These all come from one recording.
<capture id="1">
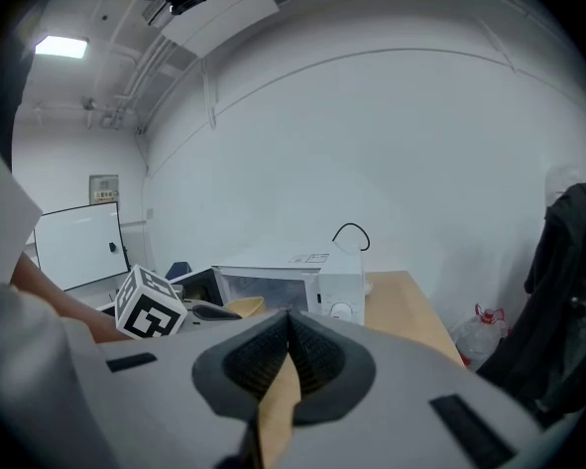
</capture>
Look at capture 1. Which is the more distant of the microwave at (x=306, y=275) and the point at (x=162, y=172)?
point at (x=162, y=172)
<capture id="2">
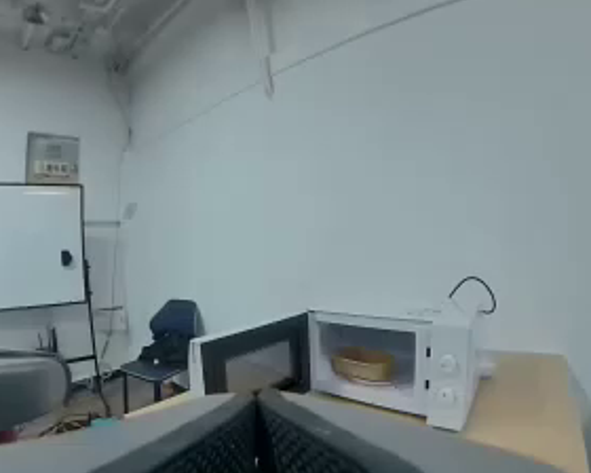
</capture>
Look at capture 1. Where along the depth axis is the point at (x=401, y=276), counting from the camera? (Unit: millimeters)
645
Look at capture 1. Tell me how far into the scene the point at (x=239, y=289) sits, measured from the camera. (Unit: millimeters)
489
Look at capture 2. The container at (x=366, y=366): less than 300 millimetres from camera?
No
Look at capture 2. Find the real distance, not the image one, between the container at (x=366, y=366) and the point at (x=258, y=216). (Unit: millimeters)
1024
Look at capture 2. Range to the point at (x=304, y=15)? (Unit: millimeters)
1456
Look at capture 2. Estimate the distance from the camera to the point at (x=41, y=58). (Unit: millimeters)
1922
